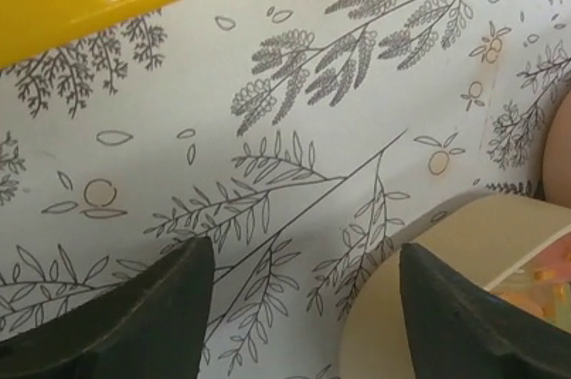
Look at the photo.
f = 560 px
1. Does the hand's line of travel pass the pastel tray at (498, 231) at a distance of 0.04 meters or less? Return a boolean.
false
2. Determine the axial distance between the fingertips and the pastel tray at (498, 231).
0.02 meters
